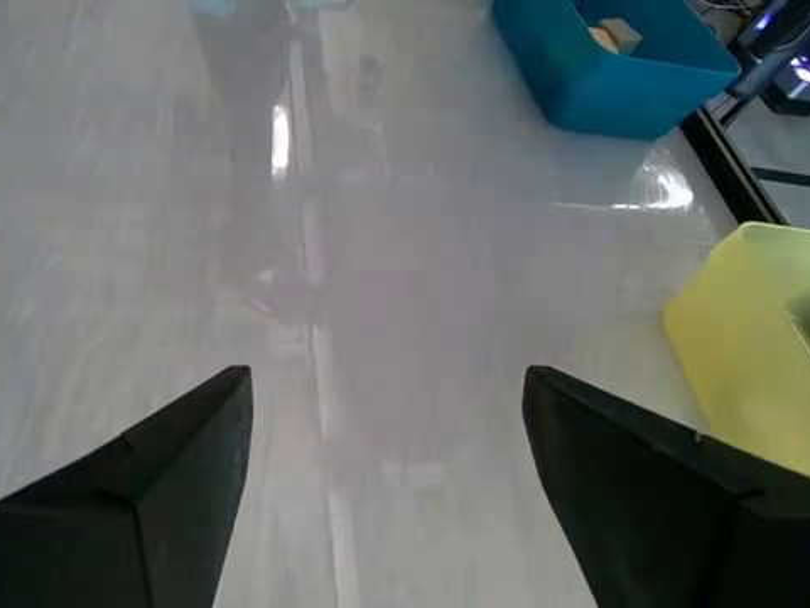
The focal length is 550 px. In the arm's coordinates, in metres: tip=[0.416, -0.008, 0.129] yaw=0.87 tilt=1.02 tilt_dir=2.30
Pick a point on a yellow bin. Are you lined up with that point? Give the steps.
Yellow bin: pixel (768, 314)
Spot straight below the gripper: (279, 547)
Error right in the picture ≈ 0.219 m
Error up in the picture ≈ 0.101 m
Picture right, in the arm's axes = (cos(yaw), sin(yaw)) = (cos(0.87), sin(0.87)) = (0.645, 0.764)
Picture up, in the arm's axes = (-sin(yaw), cos(yaw)) = (-0.764, 0.645)
Move = error right × picture right + error up × picture up = 0.219 × (0.645, 0.764) + 0.101 × (-0.764, 0.645) = (0.064, 0.232) m
Target = tip + move = (0.416, -0.008) + (0.064, 0.232) = (0.480, 0.224) m
Distance to move = √(0.064² + 0.232²) = 0.241 m
Lined up (within 0.02 m)? 0.241 ≥ 0.02, so no
